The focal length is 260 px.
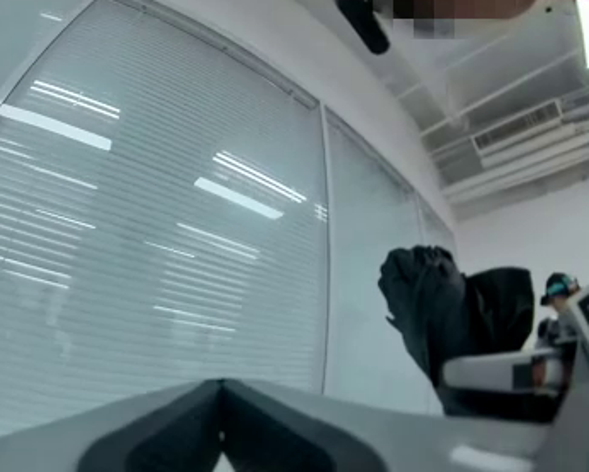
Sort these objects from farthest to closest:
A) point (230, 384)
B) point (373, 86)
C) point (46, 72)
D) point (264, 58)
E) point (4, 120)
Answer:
point (373, 86), point (264, 58), point (46, 72), point (4, 120), point (230, 384)

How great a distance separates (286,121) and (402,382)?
1.52 metres

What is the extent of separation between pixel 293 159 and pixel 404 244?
108.4 centimetres

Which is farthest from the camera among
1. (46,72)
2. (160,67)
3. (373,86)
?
(373,86)

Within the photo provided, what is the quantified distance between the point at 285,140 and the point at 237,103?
0.26 metres

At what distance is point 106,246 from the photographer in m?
0.48

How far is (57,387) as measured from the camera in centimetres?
31.5

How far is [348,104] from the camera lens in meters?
1.86

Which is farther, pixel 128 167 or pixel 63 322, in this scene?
pixel 128 167

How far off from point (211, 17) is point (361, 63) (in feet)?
6.28

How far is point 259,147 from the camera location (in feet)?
3.19

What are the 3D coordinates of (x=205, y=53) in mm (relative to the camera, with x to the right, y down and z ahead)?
(-323, -790, 937)

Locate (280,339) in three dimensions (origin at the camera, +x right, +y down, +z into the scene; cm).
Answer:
(-3.4, 32.7, 78.7)

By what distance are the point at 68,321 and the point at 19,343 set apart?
0.12m

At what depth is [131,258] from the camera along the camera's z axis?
51.7 centimetres

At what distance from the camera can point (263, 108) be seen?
42.36 inches

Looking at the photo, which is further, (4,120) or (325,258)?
(325,258)

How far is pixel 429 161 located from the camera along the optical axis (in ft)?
10.63

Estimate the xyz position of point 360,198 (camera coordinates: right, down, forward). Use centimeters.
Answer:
(36.4, -20.5, 148.2)

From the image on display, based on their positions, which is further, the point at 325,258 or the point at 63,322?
the point at 325,258

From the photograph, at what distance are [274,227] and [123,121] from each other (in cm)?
59.3

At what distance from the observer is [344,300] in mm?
1118

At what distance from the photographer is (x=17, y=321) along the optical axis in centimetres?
29.3
